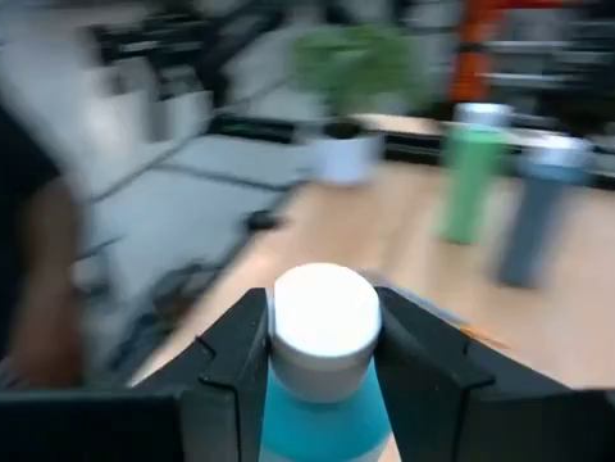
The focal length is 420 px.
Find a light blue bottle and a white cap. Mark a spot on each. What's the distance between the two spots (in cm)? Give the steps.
Light blue bottle: pixel (324, 412), depth: about 10.1 cm
White cap: pixel (324, 307), depth: about 9.4 cm
Difference in the image plane: about 2.7 cm
Depth difference = 10.1 - 9.4 = 0.7 cm
Straight-line distance = sqrt(difference in the image plane^2 + depth difference^2) = sqrt(2.7^2 + 0.7^2) = 2.8 cm
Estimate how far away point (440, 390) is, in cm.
6.8
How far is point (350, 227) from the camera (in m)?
0.56
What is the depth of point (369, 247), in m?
0.52
